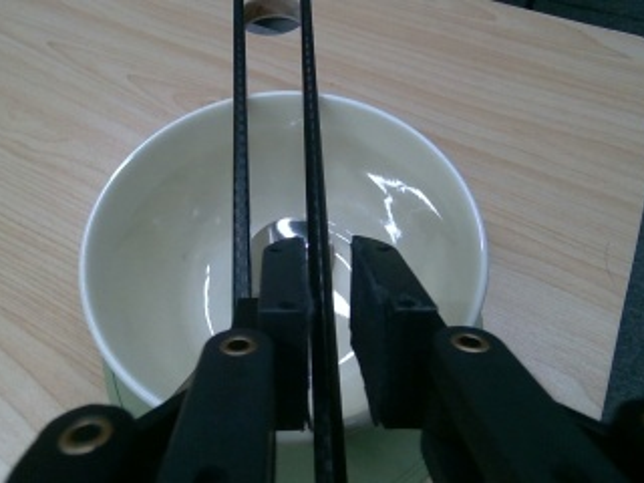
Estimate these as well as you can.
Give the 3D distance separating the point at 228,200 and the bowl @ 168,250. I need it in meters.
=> About 0.03 m.
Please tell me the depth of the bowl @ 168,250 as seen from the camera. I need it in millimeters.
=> 163 mm or so.
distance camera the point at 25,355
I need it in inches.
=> Around 7 in.
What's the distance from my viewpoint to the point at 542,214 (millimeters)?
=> I'd say 225 mm.
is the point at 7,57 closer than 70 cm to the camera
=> yes
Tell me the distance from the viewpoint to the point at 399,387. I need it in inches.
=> Somewhere near 3 in.
